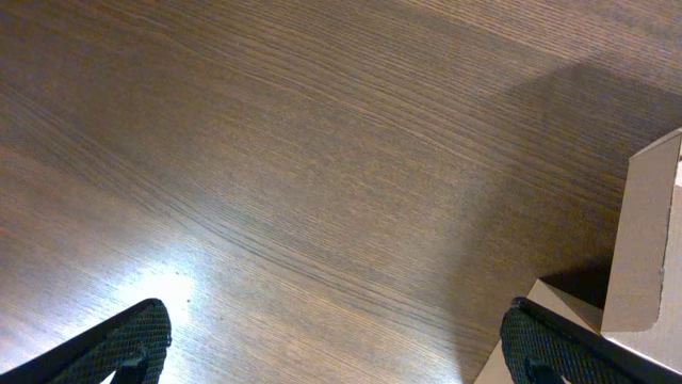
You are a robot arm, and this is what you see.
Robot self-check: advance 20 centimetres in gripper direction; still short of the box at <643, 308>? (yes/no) no
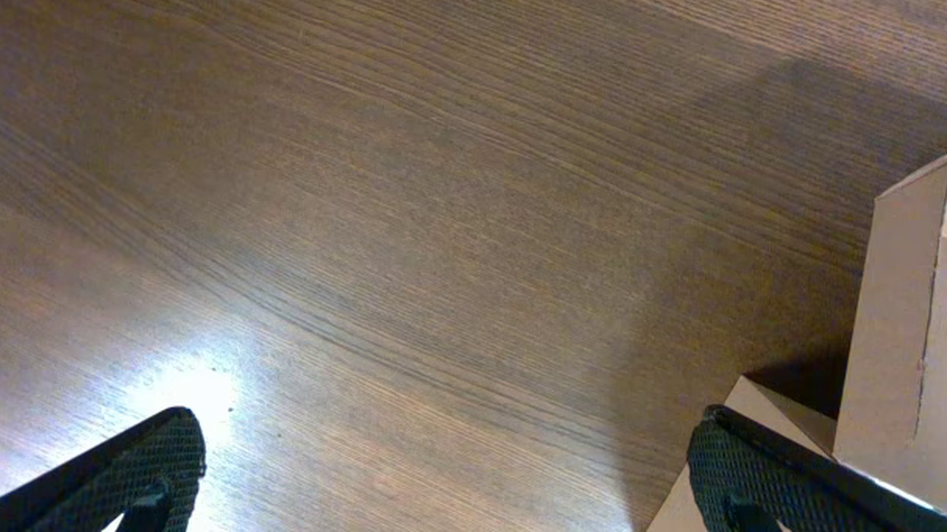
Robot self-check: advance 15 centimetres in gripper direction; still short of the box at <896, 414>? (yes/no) no
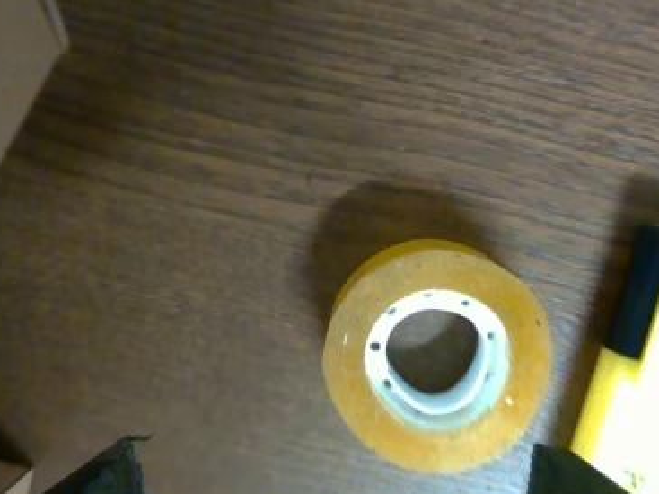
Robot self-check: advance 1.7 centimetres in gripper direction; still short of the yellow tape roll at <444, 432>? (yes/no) yes
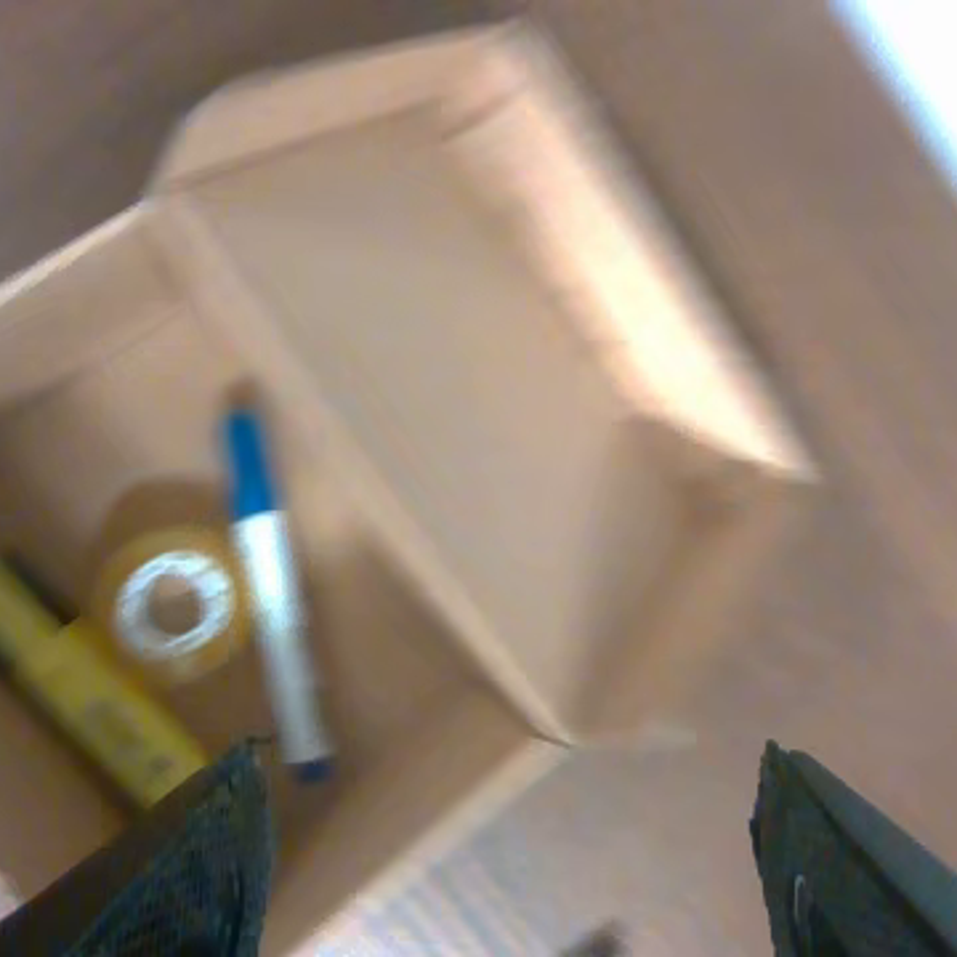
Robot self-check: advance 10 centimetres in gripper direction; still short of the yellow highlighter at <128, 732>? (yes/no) yes
